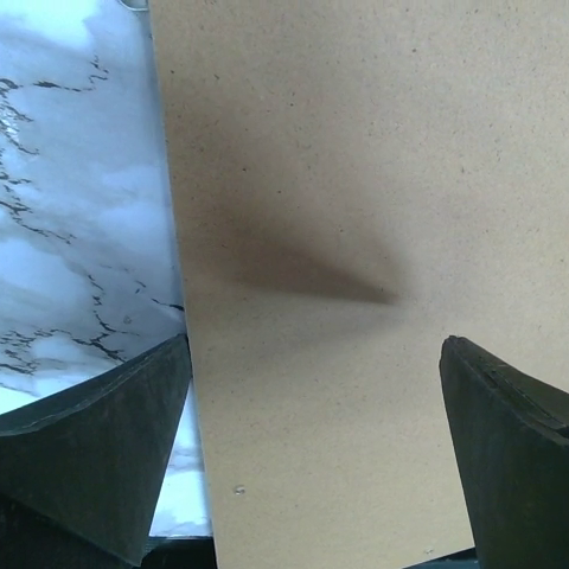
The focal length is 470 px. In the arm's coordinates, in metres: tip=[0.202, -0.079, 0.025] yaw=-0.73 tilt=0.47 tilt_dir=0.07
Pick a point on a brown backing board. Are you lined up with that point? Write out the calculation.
Brown backing board: pixel (404, 174)
Spot straight below the gripper: (307, 326)
Gap right in the image ≈ 0.032 m
Gap up in the image ≈ 0.050 m
Image right, in the arm's axes = (cos(yaw), sin(yaw)) = (cos(-0.73), sin(-0.73)) = (0.745, -0.667)
Image up, in the arm's axes = (-sin(yaw), cos(yaw)) = (0.667, 0.745)
Move = gap right × image right + gap up × image up = 0.032 × (0.745, -0.667) + 0.050 × (0.667, 0.745) = (0.057, 0.016) m
Target = tip + move = (0.202, -0.079) + (0.057, 0.016) = (0.259, -0.063) m
Length of the move = √(0.057² + 0.016²) = 0.059 m
Lined up (within 0.02 m)? 0.059 ≥ 0.02, so no
